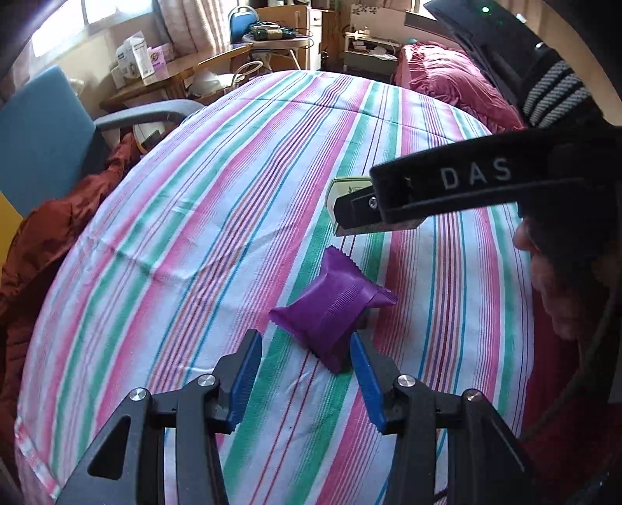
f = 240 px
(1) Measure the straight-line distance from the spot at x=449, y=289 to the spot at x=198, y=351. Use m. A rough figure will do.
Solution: 0.20 m
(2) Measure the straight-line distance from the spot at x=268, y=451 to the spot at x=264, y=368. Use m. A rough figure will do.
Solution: 0.06 m
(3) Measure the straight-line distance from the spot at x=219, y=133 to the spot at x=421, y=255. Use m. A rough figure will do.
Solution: 0.30 m
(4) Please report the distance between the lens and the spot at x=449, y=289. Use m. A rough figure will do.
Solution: 0.17 m
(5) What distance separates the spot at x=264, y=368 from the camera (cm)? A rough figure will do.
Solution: 15 cm
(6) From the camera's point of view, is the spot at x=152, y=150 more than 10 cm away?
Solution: Yes
